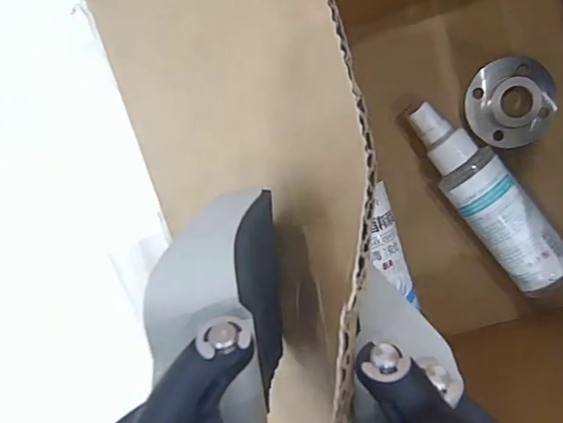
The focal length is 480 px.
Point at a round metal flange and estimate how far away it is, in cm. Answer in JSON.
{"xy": [511, 103], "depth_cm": 26.6}
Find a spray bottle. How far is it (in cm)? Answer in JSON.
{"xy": [480, 188], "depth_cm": 25.5}
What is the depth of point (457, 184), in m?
0.26
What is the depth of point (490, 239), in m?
0.27
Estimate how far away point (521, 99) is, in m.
0.26
